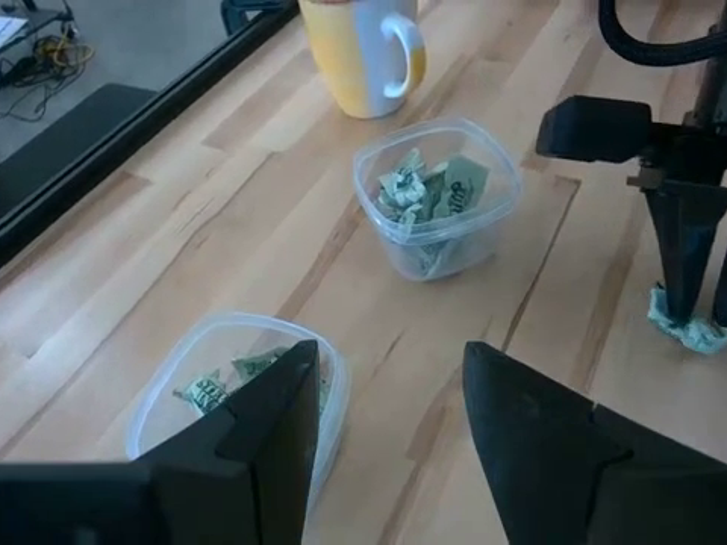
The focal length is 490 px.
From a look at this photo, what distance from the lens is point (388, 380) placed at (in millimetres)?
262

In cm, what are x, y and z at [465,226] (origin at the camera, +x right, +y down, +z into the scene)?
(5.2, -2.4, 25.4)

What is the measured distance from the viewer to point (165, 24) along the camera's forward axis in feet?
8.744

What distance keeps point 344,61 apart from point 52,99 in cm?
258.2

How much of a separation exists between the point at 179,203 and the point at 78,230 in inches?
3.30

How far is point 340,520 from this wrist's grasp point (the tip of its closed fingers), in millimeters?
147

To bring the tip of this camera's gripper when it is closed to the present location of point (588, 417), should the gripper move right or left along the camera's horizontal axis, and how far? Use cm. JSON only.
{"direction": "right", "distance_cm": 2.6}

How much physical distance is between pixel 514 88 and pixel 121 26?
9.979 ft

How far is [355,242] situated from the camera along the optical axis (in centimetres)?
32.7

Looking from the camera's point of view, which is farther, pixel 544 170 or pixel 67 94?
pixel 67 94

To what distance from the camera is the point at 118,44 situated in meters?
2.606

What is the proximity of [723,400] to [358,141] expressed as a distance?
28.8 centimetres

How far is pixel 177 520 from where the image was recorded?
1.49 inches

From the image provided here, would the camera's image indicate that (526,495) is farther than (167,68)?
No

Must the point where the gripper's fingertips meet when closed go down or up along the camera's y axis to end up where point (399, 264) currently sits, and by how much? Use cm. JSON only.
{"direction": "up", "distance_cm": 2.5}

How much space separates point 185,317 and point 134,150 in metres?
0.206

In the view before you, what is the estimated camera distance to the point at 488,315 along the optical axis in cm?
27.8

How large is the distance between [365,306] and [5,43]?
313.1cm

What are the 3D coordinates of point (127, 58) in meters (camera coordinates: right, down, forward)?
(-1.217, -1.107, 2.488)

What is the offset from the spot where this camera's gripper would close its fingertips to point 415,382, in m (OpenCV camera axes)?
(0.021, 0.038, 0.149)

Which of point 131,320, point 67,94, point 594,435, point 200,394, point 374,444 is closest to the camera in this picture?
point 594,435

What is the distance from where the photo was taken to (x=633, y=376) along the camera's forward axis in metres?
0.244

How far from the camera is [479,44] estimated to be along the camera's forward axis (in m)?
0.457

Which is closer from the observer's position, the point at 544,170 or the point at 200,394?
the point at 200,394

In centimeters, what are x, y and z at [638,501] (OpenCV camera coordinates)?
(2.9, 2.4, 5.2)

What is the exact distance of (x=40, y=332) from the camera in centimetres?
31.8

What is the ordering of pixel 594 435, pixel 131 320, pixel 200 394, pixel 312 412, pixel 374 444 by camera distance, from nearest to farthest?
pixel 594 435 → pixel 312 412 → pixel 200 394 → pixel 374 444 → pixel 131 320
